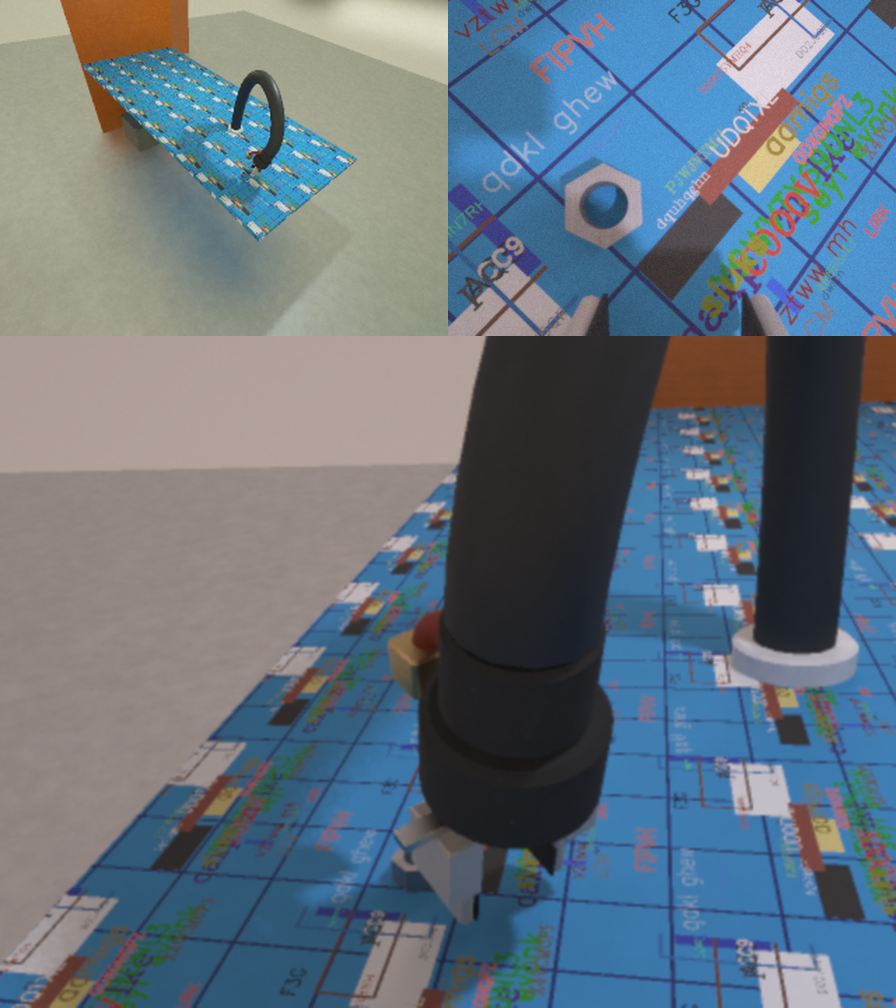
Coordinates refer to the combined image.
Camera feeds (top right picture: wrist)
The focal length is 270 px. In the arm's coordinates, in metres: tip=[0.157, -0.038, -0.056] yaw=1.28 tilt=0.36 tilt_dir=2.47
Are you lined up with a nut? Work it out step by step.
Nut: at (582, 195)
Where the gripper would land: (671, 313)
Gap right in the image: about -0.032 m
Gap up in the image: about 0.044 m
Image right, in the arm's axes = (cos(yaw), sin(yaw)) = (cos(1.28), sin(1.28)) = (0.287, 0.958)
Image up, in the arm's axes = (-sin(yaw), cos(yaw)) = (-0.958, 0.287)
Move = gap right * image right + gap up * image up = -0.032 * (0.287, 0.958) + 0.044 * (-0.958, 0.287) = (-0.051, -0.018) m
Goal = tip + move = (0.157, -0.038) + (-0.051, -0.018) = (0.106, -0.056) m
Length of the move = sqrt((-0.051)^2 + (-0.018)^2) = 0.054 m
Lined up (within 0.02 m)? 0.054 >= 0.02, so no
